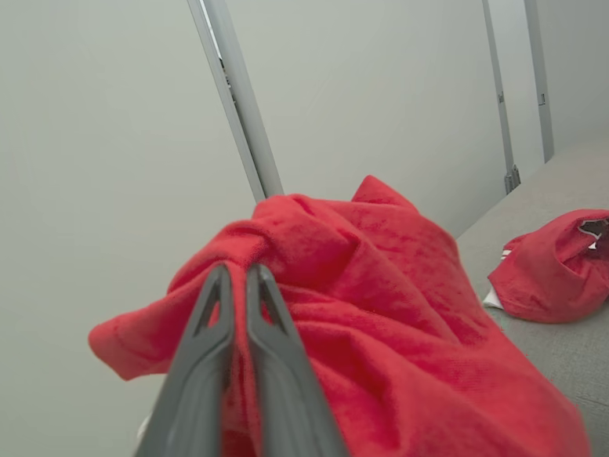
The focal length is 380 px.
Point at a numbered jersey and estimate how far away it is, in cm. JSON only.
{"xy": [579, 265], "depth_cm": 40.7}
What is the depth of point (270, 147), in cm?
77.0
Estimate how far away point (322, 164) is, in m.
0.857
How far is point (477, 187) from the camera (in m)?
1.292
